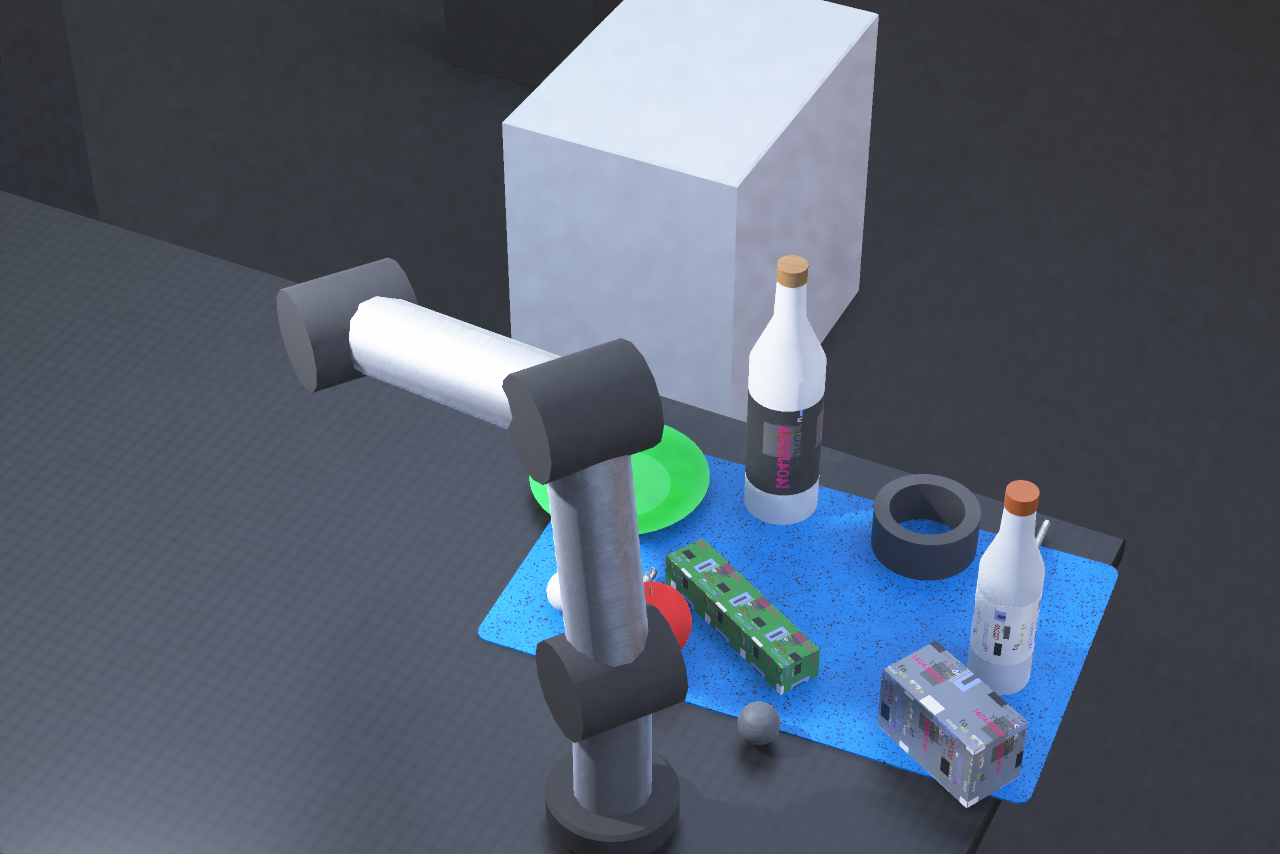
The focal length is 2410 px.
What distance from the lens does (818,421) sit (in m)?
2.400

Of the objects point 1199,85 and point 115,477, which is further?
point 1199,85

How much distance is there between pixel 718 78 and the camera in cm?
376.5

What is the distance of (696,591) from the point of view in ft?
7.709

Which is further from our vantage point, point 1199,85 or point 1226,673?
point 1199,85

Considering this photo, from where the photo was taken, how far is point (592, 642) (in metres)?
2.000

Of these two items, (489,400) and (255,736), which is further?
(255,736)

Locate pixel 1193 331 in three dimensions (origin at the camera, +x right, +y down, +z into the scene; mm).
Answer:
(962, -166, 4194)

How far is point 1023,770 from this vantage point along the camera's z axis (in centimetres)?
220.9

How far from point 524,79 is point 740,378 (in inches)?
48.25

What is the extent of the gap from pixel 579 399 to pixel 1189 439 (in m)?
2.299

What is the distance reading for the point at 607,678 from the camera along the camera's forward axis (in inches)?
79.06

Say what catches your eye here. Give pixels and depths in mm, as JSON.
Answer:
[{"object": "box", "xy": [742, 616], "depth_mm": 2311}]

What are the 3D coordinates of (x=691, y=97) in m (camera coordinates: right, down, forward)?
(0.079, -0.508, 3.722)

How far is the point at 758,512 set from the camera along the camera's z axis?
8.094 feet

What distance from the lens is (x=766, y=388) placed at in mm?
2360

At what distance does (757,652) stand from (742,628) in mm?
28

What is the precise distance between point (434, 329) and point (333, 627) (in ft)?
1.566
